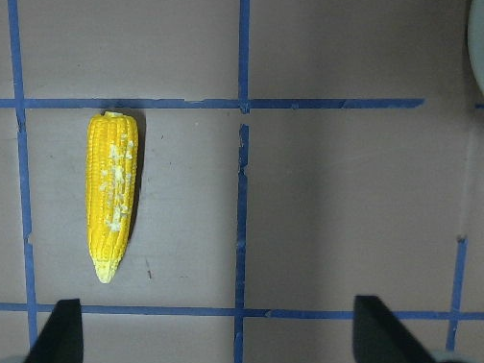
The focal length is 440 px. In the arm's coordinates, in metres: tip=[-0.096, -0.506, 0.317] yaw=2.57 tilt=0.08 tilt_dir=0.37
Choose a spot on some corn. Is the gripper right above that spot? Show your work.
Corn: at (113, 132)
Where the gripper would land: (205, 150)
Error right in the image ≈ -0.091 m
Error up in the image ≈ 0.026 m
Image right, in the arm's axes = (cos(yaw), sin(yaw)) = (cos(2.57), sin(2.57)) = (-0.841, 0.541)
Image up, in the arm's axes = (-sin(yaw), cos(yaw)) = (-0.541, -0.841)
Move = error right · image right + error up · image up = -0.091 · (-0.841, 0.541) + 0.026 · (-0.541, -0.841) = (0.062, -0.071) m
New position = tip + move = (-0.096, -0.506) + (0.062, -0.071) = (-0.034, -0.577) m
Length of the move = √(0.062² + (-0.071)²) = 0.094 m
Lined up (within 0.02 m)? 0.094 ≥ 0.02, so no
